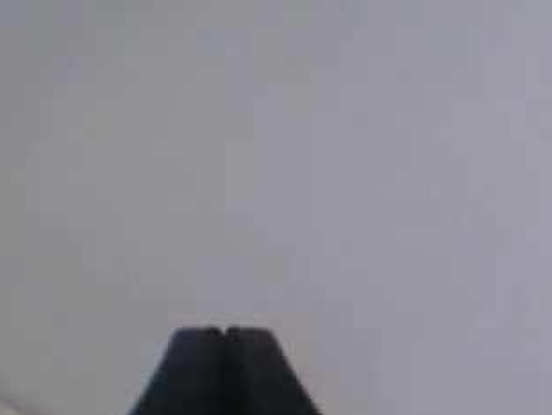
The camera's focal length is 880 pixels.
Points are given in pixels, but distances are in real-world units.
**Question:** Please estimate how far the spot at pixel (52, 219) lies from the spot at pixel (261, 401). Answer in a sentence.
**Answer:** Going straight from the spot at pixel (52, 219) to the spot at pixel (261, 401) covers 60.4 centimeters.

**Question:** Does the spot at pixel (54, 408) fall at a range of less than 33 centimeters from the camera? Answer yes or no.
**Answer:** no

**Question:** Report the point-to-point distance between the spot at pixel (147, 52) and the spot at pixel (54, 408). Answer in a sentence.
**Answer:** Taking depth into account, the spot at pixel (147, 52) and the spot at pixel (54, 408) are 30.8 centimeters apart.

